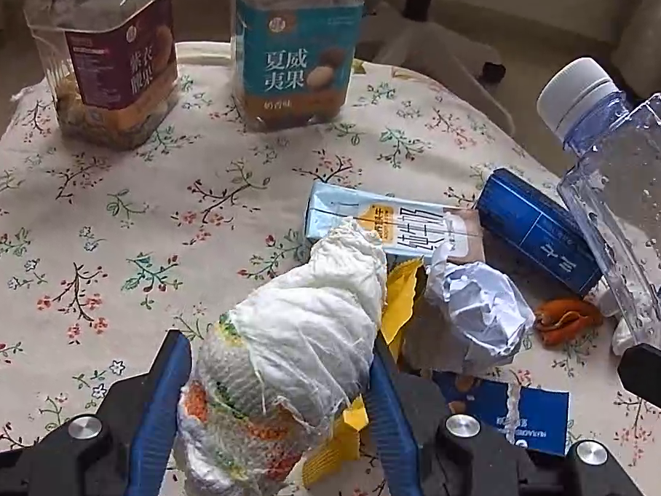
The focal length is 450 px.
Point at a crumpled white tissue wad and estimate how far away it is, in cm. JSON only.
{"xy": [284, 369], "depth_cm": 9.4}
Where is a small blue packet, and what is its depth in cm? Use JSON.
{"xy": [524, 413], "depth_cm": 20.9}
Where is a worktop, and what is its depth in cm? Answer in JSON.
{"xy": [51, 215], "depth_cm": 31.0}
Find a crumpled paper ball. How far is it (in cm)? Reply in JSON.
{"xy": [480, 311], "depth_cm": 18.7}
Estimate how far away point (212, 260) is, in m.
0.295
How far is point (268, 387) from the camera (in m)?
0.093
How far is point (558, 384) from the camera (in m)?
0.246
